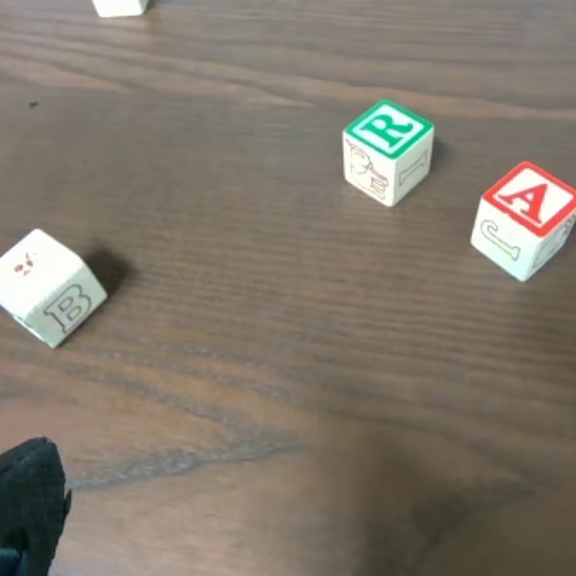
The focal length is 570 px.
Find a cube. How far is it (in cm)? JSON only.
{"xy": [42, 283], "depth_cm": 21.2}
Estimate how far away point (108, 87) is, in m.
0.32
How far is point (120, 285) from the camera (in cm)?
24.4
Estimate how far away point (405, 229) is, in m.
0.25
